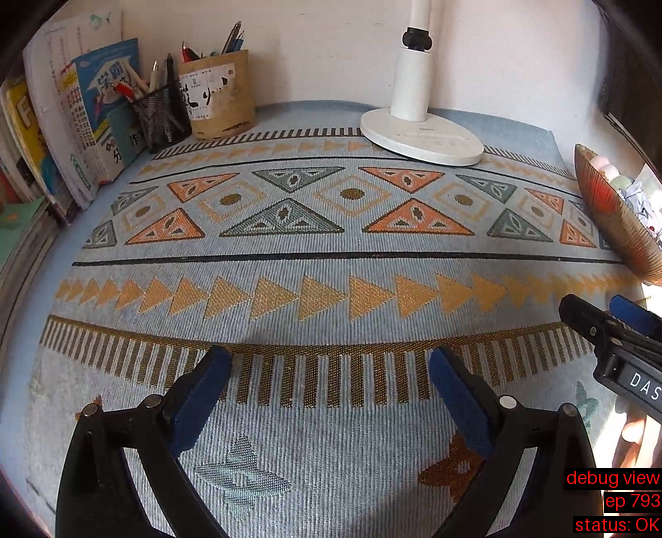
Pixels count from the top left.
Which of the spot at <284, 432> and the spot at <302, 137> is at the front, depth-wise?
spot at <284, 432>
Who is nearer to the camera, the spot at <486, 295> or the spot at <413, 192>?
spot at <486, 295>
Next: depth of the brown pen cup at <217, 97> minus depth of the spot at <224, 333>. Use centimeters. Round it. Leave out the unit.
11
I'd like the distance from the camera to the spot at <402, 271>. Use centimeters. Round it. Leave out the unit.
15
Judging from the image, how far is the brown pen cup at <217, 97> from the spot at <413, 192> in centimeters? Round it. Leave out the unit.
26
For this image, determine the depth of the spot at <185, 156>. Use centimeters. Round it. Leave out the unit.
26
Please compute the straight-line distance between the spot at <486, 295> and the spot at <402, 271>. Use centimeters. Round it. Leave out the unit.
6
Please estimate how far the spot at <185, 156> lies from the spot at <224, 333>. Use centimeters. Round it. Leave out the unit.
26
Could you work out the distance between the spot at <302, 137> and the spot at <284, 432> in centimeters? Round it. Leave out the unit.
29
